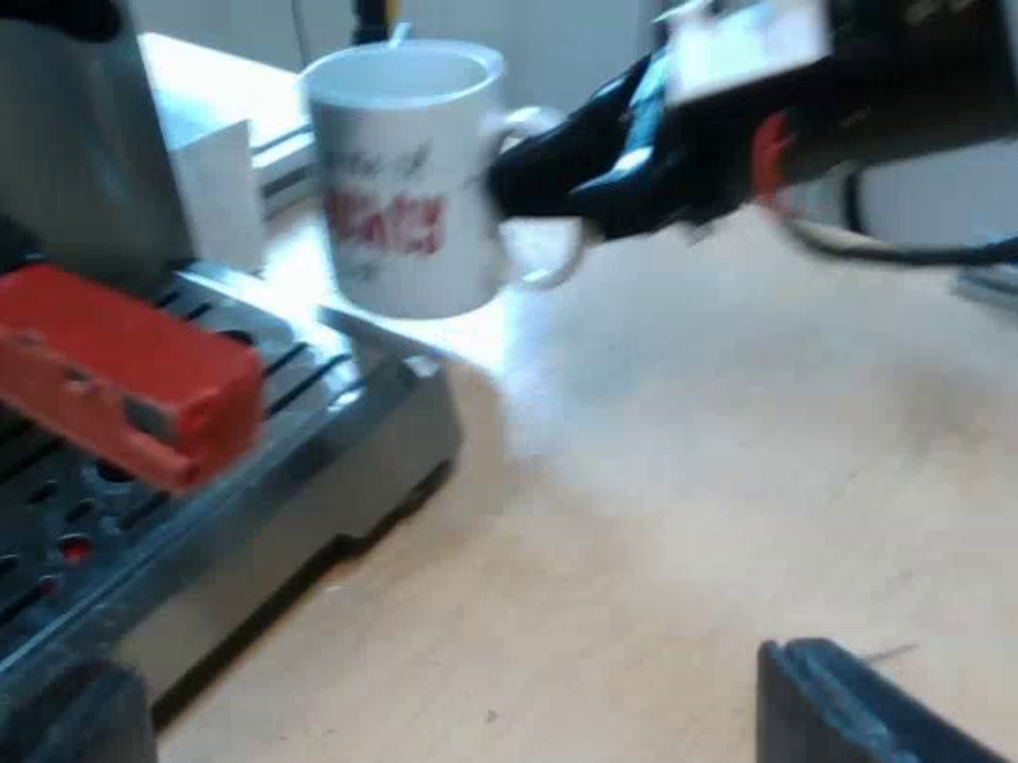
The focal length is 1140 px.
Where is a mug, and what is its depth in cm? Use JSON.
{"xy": [409, 118], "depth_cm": 42.9}
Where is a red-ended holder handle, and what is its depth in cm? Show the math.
Position in the image: (154, 392)
Opposite edges: (76, 442), (137, 299)
Size in the image = sqrt((137 - 76)^2 + (442 - 299)^2) = 155 px
Actual size: about 2.4 cm
Depth = focal length * actual size / size in the image = 1140 * 2.4 / 155 = 17.7 cm
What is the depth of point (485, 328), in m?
0.540
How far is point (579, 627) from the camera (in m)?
0.392
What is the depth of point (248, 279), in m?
0.463
